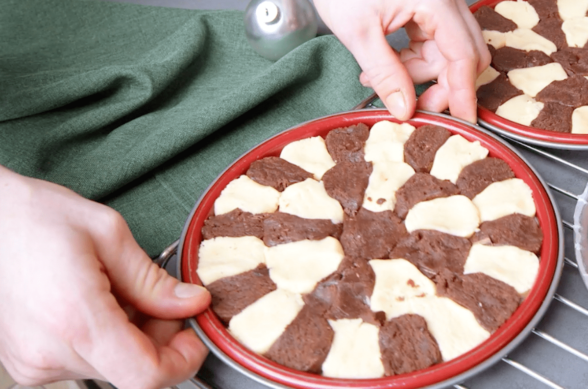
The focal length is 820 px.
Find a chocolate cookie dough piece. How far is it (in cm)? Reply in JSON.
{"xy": [480, 297], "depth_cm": 49.8}
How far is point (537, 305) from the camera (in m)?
0.483
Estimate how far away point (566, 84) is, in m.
0.640
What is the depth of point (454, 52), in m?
0.594
